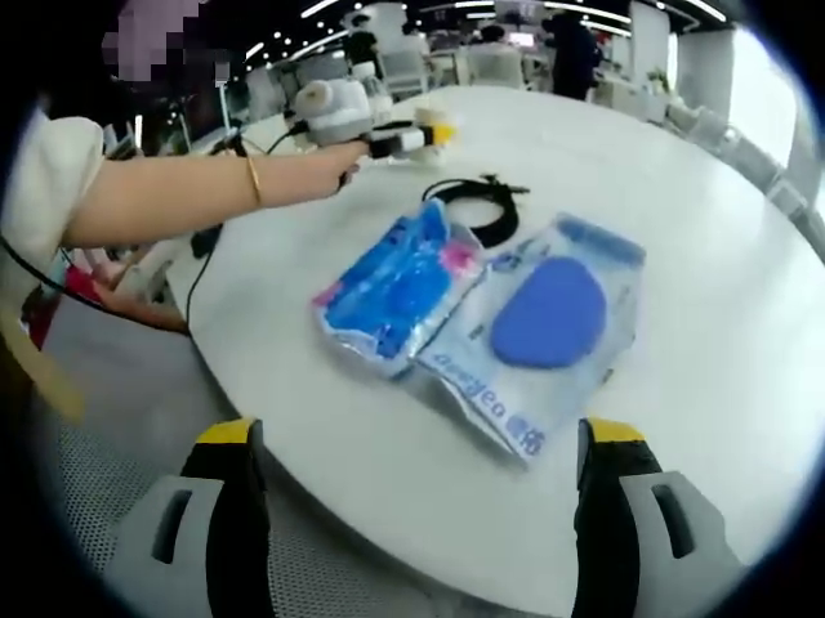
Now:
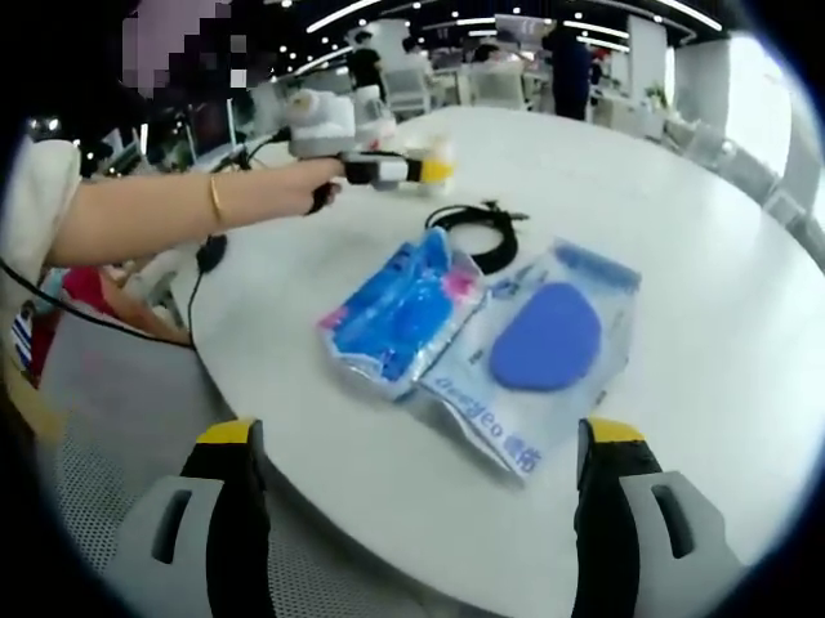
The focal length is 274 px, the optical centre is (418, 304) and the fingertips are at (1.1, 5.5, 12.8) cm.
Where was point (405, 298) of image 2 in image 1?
[402, 272]
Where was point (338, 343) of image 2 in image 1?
[330, 319]
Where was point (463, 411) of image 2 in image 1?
[463, 389]
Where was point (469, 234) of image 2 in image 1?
[468, 208]
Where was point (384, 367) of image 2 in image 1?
[379, 344]
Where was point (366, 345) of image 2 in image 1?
[360, 321]
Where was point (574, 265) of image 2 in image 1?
[577, 239]
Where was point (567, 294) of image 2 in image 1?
[571, 268]
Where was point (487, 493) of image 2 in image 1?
[489, 477]
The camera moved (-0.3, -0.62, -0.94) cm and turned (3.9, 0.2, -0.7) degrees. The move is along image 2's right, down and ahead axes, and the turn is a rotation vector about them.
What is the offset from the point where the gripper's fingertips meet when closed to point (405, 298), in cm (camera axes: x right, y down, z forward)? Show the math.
Same point in image 1: (402, 272)
Lens distortion: small
Without the rotation = (402, 272) rotated by (-3.9, -0.2, 0.7) degrees = (401, 291)
Shift in y = 291 - 298 = -7 px, too small to triangulate
Depth ≈ 21.6 cm
Right of the camera = (x - centre x) × depth / focal length = (405 - 418) × 21.6 / 274 = -1.0 cm
Down from the camera = (y - centre y) × depth / focal length = (298 - 304) × 21.6 / 274 = -0.5 cm
From the fingertips = (right, down, depth) - fingertips = (-1.0, -0.5, 21.6) - (1.1, 5.5, 12.8) = (-2.1, -6.0, 8.8) cm
Would the fingertips close on that exact spot? no
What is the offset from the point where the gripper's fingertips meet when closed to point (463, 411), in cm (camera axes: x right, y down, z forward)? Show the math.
Same point in image 1: (463, 389)
Lens distortion: small
Without the rotation = (463, 389) rotated by (-3.9, -0.2, 0.7) degrees = (462, 410)
Shift in x = 462 - 463 = -1 px, too small to triangulate
Depth ≈ 15.6 cm
Right of the camera ≈ 2.8 cm
Down from the camera ≈ 6.5 cm
From the fingertips = (right, down, depth) - fingertips = (2.8, 6.5, 15.6) - (1.1, 5.5, 12.8) = (1.7, 1.0, 2.8) cm
Would the fingertips close on that exact spot? no
